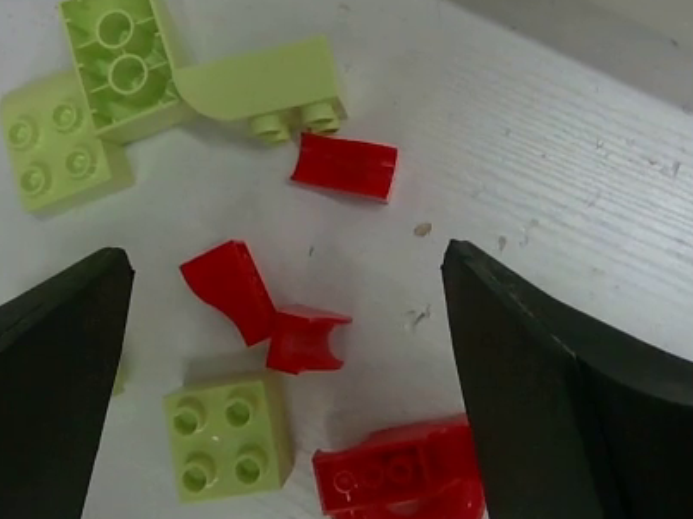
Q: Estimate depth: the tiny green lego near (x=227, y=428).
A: 0.198 meters
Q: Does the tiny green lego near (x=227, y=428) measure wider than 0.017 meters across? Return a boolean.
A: True
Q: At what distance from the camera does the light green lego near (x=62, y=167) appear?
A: 0.212 meters
